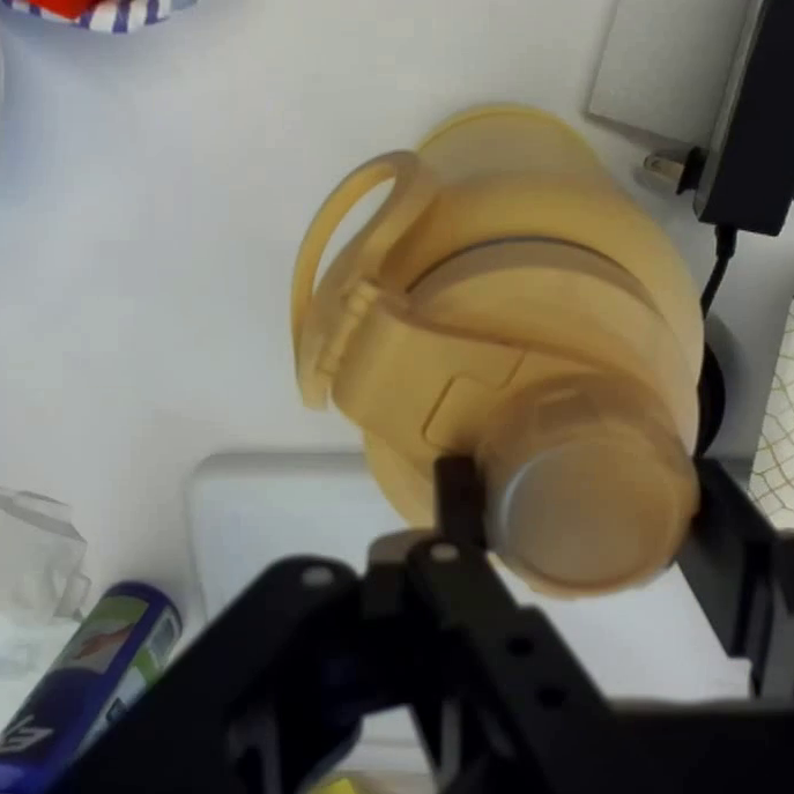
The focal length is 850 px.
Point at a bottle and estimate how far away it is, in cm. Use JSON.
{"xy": [498, 316], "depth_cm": 16.2}
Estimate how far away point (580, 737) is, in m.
0.081
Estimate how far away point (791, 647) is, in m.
0.105
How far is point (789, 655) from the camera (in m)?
0.105
